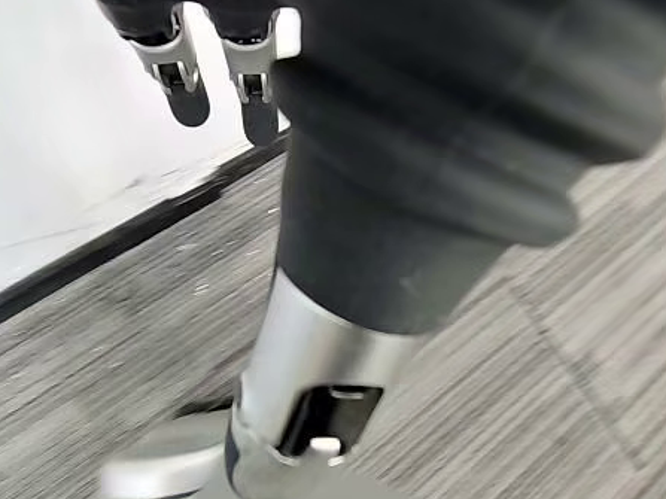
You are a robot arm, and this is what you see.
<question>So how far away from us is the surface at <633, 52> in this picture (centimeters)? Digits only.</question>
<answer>5.6</answer>
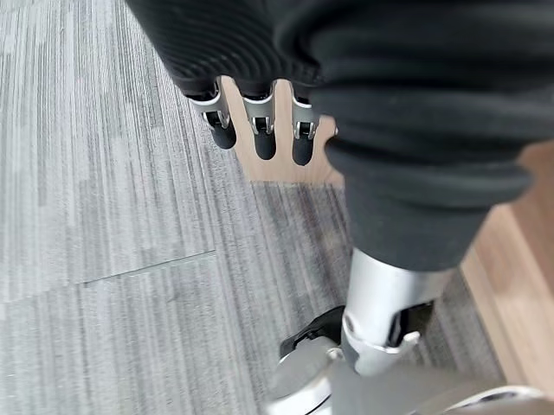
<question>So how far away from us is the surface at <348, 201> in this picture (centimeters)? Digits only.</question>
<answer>6.6</answer>
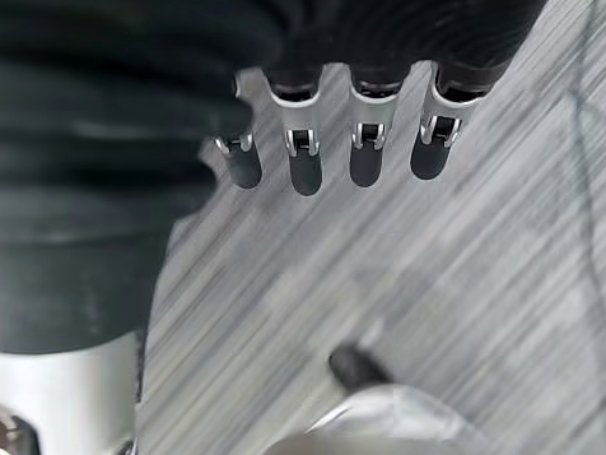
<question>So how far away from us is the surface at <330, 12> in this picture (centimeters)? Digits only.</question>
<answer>7.0</answer>
